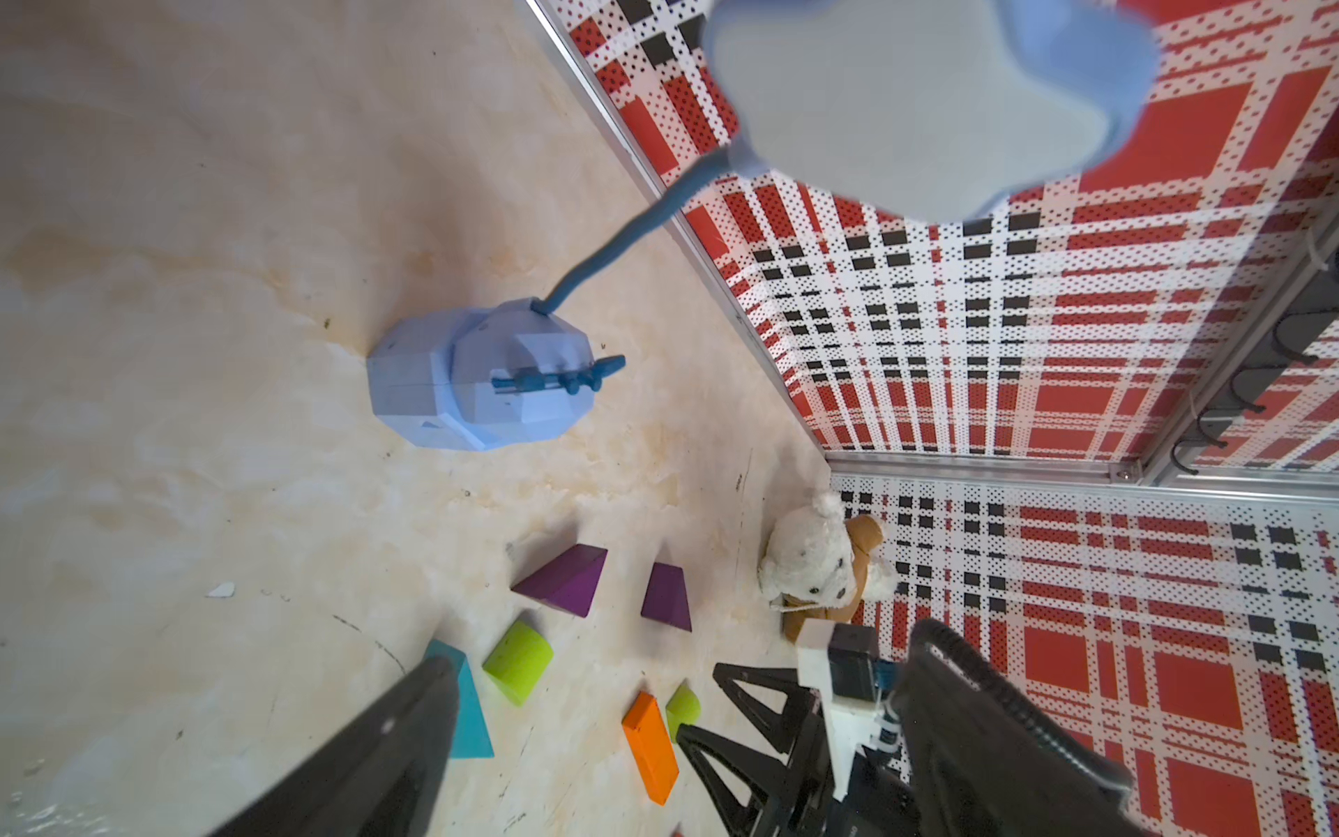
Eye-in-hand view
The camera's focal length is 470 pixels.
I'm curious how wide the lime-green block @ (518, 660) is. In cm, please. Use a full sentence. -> The span of the lime-green block @ (518, 660) from edge to edge is 3.1 cm.
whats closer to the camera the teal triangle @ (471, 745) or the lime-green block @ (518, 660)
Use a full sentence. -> Of the teal triangle @ (471, 745) and the lime-green block @ (518, 660), the camera is closer to the teal triangle.
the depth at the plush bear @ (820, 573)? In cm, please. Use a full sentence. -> The plush bear @ (820, 573) is at a depth of 57.2 cm.
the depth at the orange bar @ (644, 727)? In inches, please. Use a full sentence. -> The z-distance from the camera to the orange bar @ (644, 727) is 14.6 in.
